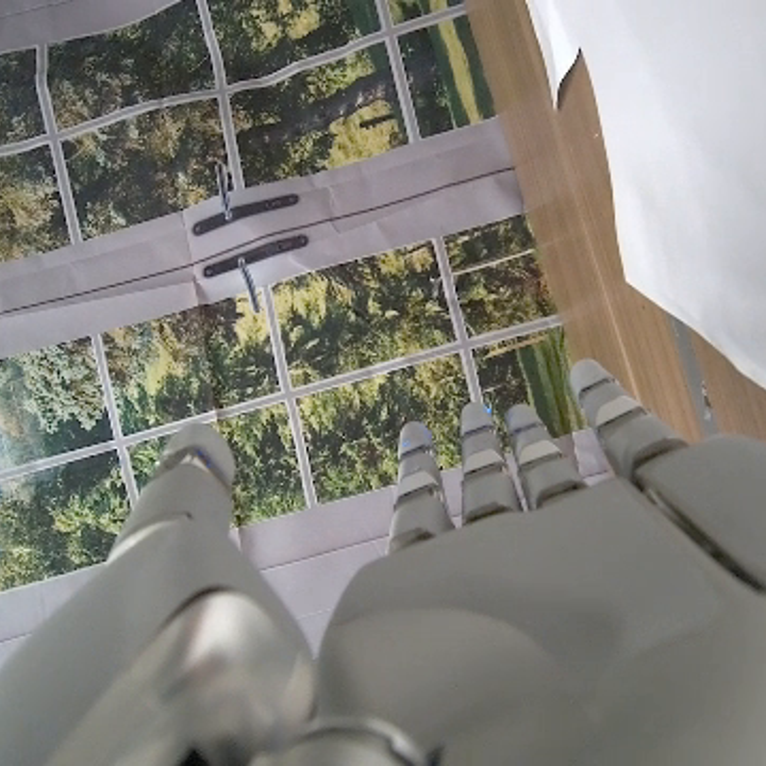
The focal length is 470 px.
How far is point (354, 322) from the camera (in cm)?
51.5
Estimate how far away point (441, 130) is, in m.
0.520
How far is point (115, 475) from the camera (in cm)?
52.5
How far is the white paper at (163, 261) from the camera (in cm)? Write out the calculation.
True span ≈ 9.8 cm
Edges: (152, 221), (177, 311)
Span in the image = √((177 − 152)² + (311 − 221)²) = 93 px
Distance from the camera = focal length × true span ÷ span in the image = 470 × 9.8 ÷ 93 = 49.5 cm
